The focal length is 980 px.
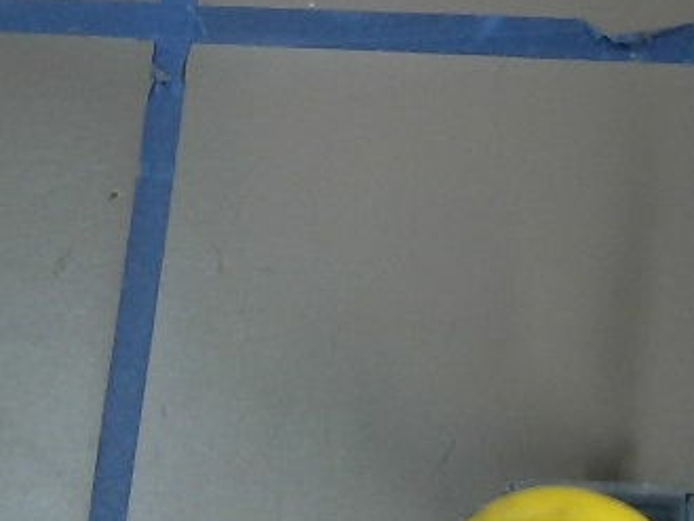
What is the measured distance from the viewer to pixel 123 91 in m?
0.262

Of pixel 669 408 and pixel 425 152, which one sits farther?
pixel 425 152

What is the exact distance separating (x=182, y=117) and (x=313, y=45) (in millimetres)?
38

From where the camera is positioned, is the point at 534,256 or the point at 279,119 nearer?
the point at 534,256

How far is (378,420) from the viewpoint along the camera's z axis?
9.09 inches

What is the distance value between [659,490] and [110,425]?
0.134 meters

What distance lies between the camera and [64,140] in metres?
0.265

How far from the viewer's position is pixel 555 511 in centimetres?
14.1

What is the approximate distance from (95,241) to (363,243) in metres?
0.071

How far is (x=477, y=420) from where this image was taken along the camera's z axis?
22.3cm

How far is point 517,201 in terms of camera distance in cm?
22.6

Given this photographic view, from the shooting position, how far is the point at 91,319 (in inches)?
10.12

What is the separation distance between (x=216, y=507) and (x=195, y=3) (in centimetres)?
12.6

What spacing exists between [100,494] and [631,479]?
13.0 cm

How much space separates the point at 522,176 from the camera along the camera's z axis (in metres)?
0.226

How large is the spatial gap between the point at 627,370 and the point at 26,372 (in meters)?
0.151

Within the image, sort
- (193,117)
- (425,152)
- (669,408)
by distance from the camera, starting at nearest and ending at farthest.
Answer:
(669,408) < (425,152) < (193,117)

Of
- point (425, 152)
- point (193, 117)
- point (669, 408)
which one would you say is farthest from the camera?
point (193, 117)

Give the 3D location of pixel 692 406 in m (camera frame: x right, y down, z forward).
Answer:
(0.076, 0.032, 0.208)

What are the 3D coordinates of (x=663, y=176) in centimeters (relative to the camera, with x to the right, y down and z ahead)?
(7.1, -1.9, 21.6)

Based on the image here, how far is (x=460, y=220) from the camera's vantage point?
0.754ft

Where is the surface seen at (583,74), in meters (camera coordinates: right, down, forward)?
(0.055, -0.043, 0.224)

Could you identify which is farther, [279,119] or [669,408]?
[279,119]
